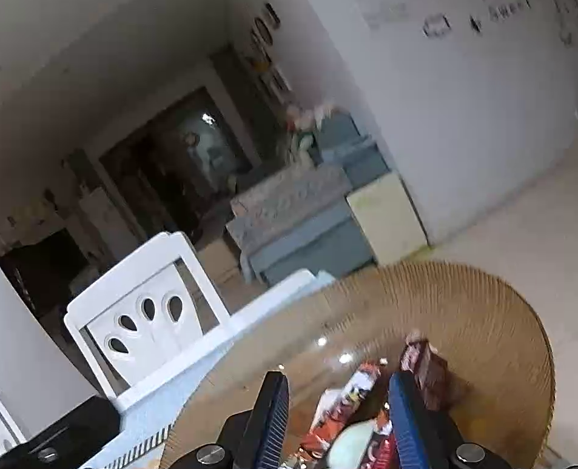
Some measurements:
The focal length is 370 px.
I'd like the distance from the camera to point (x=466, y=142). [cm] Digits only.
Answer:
189.4
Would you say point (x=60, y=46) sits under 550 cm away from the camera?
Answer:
yes
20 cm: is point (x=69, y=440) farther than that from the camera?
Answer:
no
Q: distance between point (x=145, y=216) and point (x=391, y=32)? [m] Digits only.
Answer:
4.403
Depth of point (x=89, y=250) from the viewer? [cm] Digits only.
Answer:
444.9
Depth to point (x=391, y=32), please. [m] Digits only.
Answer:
1.718
